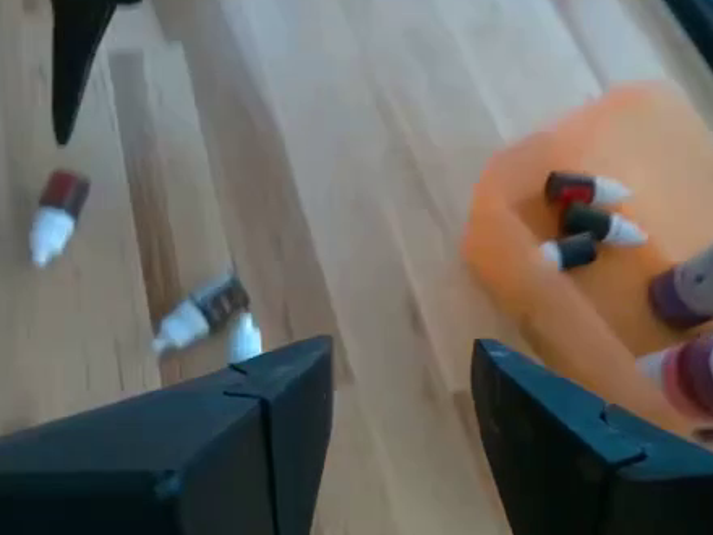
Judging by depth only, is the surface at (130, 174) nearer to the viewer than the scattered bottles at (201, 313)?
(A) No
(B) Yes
A
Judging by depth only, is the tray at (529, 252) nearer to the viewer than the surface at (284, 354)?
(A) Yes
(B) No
B
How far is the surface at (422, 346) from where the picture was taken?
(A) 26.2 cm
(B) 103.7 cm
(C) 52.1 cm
A
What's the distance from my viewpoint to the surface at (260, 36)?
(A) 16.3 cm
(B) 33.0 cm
B
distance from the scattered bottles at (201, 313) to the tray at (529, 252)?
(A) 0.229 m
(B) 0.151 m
B
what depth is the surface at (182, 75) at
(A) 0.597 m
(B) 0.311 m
B
